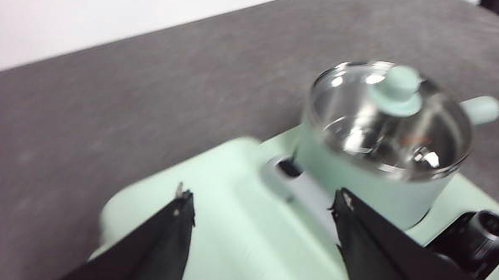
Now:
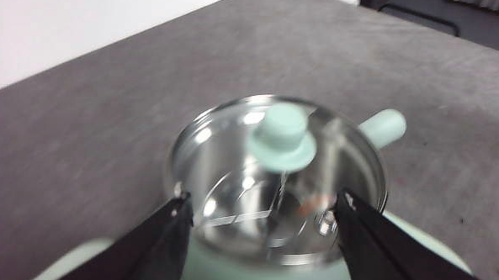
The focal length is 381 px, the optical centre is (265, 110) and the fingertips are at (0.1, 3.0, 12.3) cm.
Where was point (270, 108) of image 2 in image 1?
[393, 69]
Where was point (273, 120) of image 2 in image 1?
[395, 76]
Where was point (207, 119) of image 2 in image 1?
[343, 70]
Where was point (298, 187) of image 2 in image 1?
[392, 140]
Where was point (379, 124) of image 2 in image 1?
[477, 105]
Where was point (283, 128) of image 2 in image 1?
[402, 83]
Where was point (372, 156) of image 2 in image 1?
[464, 122]
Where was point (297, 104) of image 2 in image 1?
[415, 70]
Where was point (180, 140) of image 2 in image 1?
[319, 79]
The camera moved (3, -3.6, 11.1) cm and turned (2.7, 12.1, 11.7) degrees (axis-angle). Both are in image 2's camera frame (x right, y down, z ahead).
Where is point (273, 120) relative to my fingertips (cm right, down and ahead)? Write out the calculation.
Same point in image 1: (395, 76)
Lens distortion: small
Without the rotation = (395, 76) rotated by (-2.7, -12.1, -11.7) degrees = (303, 79)
Disparity in y = 79 − 120 = -41 px
Pixels from centre = 79 − 110 = -31 px
Depth = (focal length × move down − pixels from centre × move ahead) ÷ disparity = (381 × (-3.6) − (-31) × 11.1) ÷ (-41) = (-1371.6 − (-344.1)) ÷ (-41) = -1027.5 ÷ (-41) = 25.1 cm
Right of the camera = (x − centre x) × depth ÷ focal length = (273 − 265) × 25.1 ÷ 381 = 0.5 cm
Down from the camera = (y − centre y) × depth ÷ focal length = (120 − 110) × 25.1 ÷ 381 = 0.7 cm
From the fingertips = (right, down, depth) − fingertips = (0.5, 0.7, 25.1) − (0.1, 3.0, 12.3) = (0.4, -2.3, 12.8) cm
Between the fingers? no
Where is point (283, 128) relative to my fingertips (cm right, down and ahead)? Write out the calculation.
Same point in image 1: (402, 83)
Lens distortion: small
Without the rotation = (402, 83) rotated by (-2.7, -12.1, -11.7) degrees = (311, 84)
Disparity in y = 84 − 128 = -44 px
Pixels from centre = 84 − 110 = -26 px
Depth = (focal length × move down − pixels from centre × move ahead) ÷ disparity = (381 × (-3.6) − (-26) × 11.1) ÷ (-44) = (-1371.6 − (-288.6)) ÷ (-44) = -1083 ÷ (-44) = 24.6 cm
Right of the camera = (x − centre x) × depth ÷ focal length = (283 − 265) × 24.6 ÷ 381 = 1.2 cm
Down from the camera = (y − centre y) × depth ÷ focal length = (128 − 110) × 24.6 ÷ 381 = 1.2 cm
From the fingertips = (right, down, depth) − fingertips = (1.2, 1.2, 24.6) − (0.1, 3.0, 12.3) = (1.1, -1.8, 12.3) cm
Between the fingers? no
